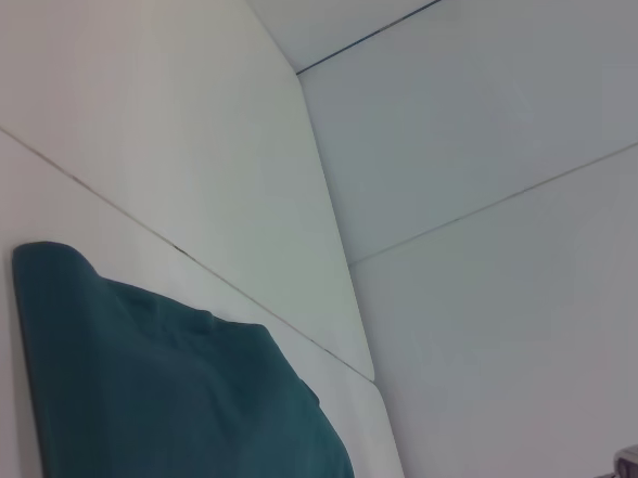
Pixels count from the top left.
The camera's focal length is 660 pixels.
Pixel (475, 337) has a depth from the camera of 86.6 cm.
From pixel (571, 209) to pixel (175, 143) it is 53.9 cm.
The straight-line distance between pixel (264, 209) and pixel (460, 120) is 40.2 cm.
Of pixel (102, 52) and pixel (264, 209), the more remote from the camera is pixel (264, 209).
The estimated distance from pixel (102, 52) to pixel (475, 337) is 58.0 cm.
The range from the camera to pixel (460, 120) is 98.2 cm.
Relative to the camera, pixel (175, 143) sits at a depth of 56.7 cm.
